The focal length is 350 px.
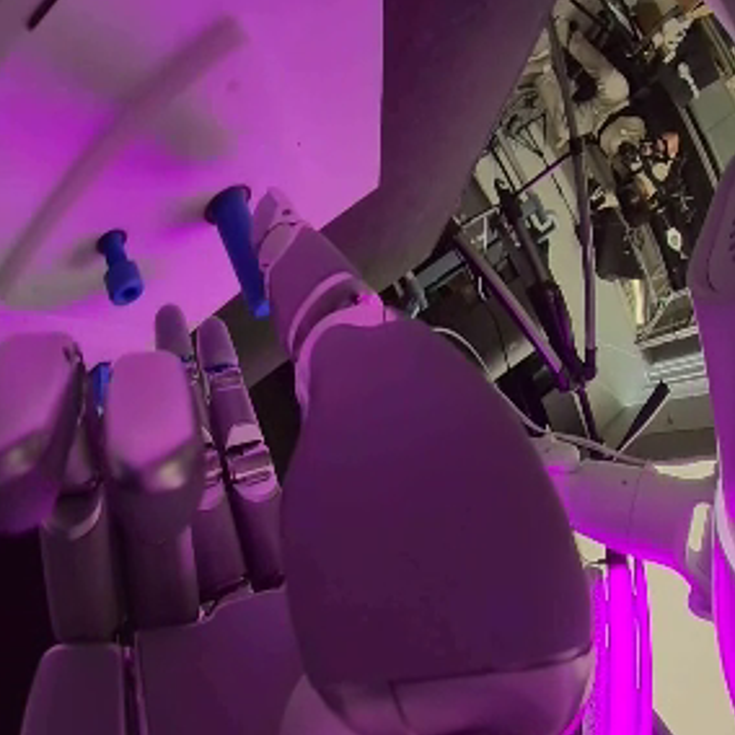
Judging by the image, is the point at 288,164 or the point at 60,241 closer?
the point at 60,241

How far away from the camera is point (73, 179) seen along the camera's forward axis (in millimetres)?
73

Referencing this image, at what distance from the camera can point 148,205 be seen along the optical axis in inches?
4.11

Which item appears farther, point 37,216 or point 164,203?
point 164,203

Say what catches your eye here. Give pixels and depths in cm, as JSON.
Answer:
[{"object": "blue peg", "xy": [234, 241], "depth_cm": 12.6}, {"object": "board", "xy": [141, 50], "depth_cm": 6.1}]

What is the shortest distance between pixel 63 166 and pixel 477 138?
1.000 ft

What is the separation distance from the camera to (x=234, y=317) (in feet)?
0.926

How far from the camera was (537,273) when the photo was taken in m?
0.671

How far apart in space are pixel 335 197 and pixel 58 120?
167 millimetres

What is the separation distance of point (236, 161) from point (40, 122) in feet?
0.250

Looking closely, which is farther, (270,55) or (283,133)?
(283,133)

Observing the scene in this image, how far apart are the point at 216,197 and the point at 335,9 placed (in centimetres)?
7.5

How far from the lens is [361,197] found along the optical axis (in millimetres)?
253

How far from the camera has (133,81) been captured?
0.218 feet

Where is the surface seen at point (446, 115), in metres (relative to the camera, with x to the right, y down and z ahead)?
(0.058, -0.137, 0.215)

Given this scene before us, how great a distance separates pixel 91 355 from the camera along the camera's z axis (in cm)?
15.6

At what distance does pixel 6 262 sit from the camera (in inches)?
2.86

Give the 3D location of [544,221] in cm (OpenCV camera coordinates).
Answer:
(77.7, -50.1, 137.7)
